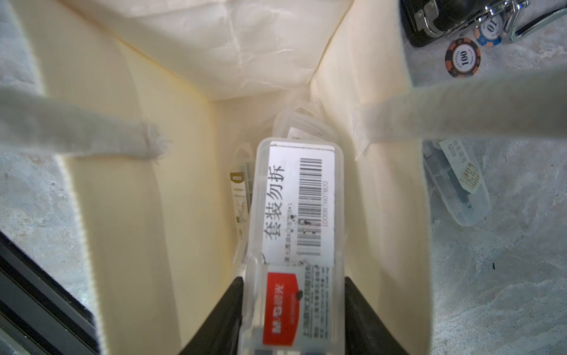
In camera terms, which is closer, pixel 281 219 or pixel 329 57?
pixel 281 219

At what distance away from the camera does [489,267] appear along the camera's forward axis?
24.7 cm

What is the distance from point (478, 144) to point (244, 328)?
0.30 m

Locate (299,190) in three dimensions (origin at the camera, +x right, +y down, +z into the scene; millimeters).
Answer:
(5, 5, 79)

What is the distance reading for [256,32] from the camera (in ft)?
0.31

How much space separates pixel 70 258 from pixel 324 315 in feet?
0.85

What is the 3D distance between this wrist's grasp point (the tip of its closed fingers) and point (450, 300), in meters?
0.27

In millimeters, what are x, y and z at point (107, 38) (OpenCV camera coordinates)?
(-65, -47, 72)

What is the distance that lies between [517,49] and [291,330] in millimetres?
363

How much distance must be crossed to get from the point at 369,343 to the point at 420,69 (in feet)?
0.83

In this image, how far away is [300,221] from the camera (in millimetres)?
77

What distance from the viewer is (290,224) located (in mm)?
76

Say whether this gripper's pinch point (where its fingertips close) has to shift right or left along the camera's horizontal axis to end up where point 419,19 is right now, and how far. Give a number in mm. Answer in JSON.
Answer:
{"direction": "right", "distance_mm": 122}

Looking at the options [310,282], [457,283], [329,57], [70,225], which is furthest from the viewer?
[457,283]

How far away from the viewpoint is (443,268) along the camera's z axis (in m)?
0.24

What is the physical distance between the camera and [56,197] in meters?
0.19

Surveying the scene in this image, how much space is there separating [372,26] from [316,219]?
0.07 m

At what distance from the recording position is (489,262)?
0.25 m

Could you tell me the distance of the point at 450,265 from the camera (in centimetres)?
24.0

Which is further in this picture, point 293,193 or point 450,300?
point 450,300

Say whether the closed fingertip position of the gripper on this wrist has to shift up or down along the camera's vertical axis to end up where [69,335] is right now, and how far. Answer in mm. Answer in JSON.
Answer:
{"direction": "down", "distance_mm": 96}

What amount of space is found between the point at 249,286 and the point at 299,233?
0.03 m

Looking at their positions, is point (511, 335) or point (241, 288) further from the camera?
point (511, 335)

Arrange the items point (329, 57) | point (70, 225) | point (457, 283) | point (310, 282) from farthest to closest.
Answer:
point (457, 283)
point (70, 225)
point (329, 57)
point (310, 282)

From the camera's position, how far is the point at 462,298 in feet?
0.81

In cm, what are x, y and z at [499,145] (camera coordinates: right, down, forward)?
(25.5, -3.4, 23.8)

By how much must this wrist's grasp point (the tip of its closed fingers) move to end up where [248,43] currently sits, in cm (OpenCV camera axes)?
(-2.0, -11.3, 0.5)
